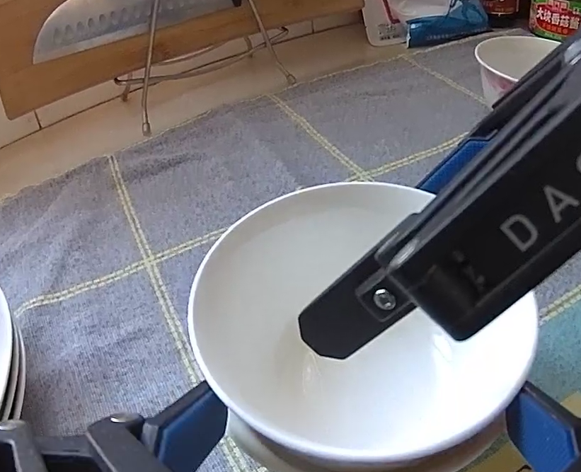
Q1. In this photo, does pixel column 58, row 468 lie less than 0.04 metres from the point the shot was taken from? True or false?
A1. false

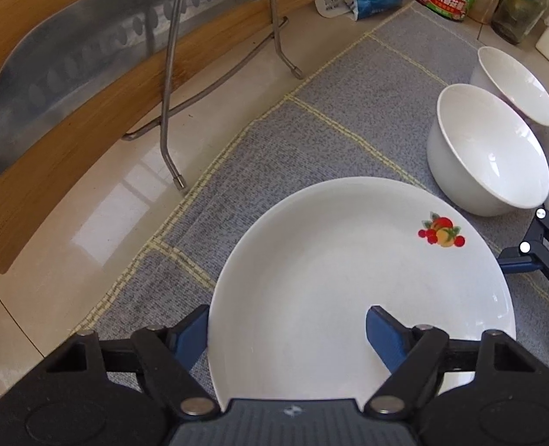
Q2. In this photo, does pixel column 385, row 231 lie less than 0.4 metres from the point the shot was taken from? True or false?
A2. true

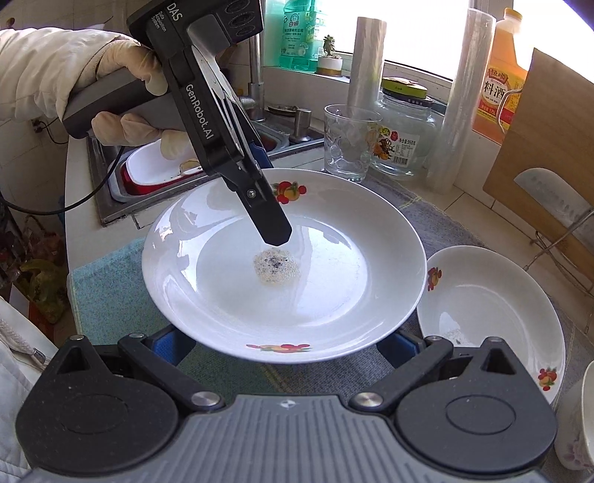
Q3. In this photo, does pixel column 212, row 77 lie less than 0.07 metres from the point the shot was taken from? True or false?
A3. false

